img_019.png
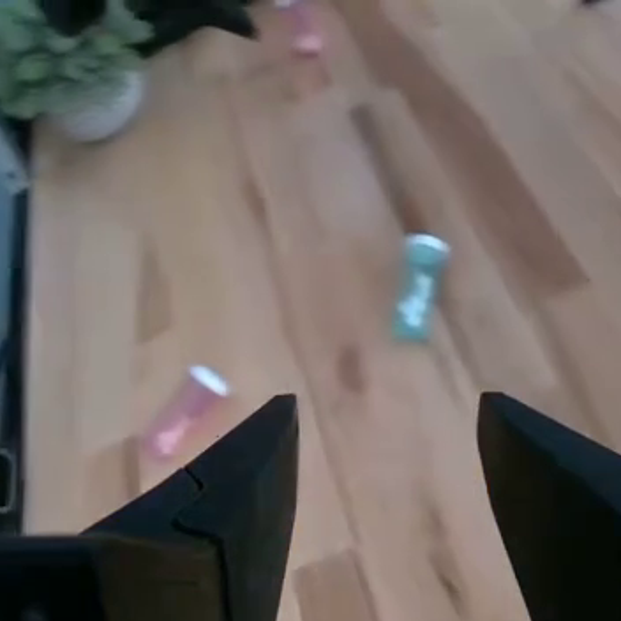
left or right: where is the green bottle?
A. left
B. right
B.
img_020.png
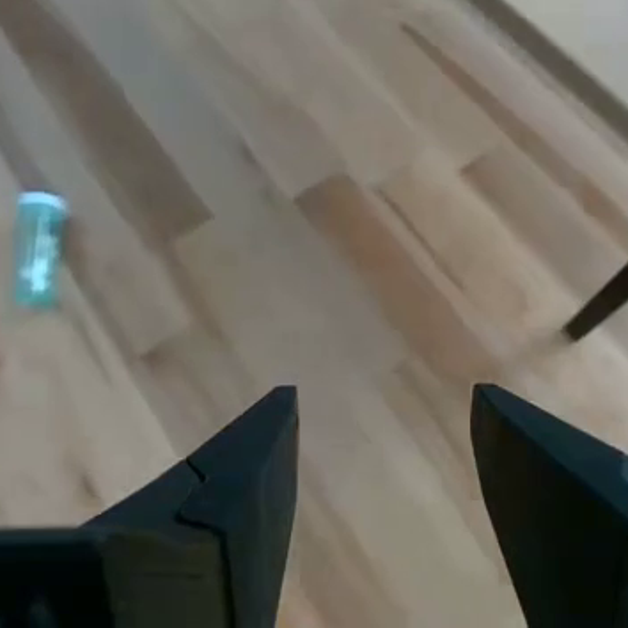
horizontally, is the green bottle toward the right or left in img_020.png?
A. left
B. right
A.
